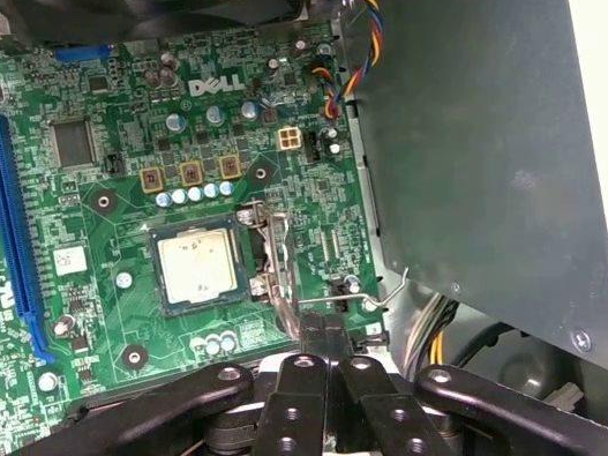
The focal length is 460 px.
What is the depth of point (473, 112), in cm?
14.3
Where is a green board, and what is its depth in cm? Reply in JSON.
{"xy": [224, 72], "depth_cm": 22.6}
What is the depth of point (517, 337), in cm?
26.7
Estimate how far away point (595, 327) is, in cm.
11.0
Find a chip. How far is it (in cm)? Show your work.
Position in the image: (69, 135)
Opposite edges: (68, 121), (76, 165)
Size in pixels = √((76 - 68)² + (165 - 121)²) = 45 px
Physical size ≈ 2.1 cm
Depth = focal length × physical size / size in pixels = 460 × 2.1 / 45 = 21.5 cm
